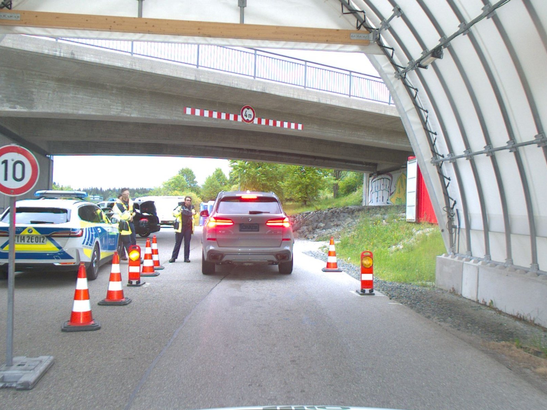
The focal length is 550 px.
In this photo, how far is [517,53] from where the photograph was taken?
7236 millimetres

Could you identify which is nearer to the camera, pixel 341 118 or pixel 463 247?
pixel 463 247

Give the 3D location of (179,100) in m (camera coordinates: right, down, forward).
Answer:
(-3.78, -4.03, 22.30)

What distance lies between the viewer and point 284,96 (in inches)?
889

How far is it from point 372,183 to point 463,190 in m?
32.7

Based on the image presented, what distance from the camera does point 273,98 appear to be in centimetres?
2322

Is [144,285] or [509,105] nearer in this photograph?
[509,105]

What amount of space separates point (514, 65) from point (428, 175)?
147 inches

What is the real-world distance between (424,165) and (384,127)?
18.0 m

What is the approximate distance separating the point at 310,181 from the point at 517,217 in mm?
40470

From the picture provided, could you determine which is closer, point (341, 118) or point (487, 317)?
point (487, 317)

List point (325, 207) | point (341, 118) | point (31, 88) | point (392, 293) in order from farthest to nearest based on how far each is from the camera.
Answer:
1. point (325, 207)
2. point (341, 118)
3. point (31, 88)
4. point (392, 293)

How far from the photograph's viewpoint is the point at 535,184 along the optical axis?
8.00 meters

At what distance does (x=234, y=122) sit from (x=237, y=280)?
13.5m

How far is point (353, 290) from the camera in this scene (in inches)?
390

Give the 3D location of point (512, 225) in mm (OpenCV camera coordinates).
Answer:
(3818, 317, 8806)

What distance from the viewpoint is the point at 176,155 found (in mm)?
33426

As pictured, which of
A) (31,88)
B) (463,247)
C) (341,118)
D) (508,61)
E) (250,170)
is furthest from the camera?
(250,170)

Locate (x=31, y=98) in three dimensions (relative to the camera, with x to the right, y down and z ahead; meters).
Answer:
(-8.44, -3.54, 19.30)

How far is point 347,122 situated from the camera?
2716 cm

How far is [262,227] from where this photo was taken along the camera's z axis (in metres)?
11.3

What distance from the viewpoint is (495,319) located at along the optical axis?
304 inches

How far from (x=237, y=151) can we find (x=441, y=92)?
1007 inches
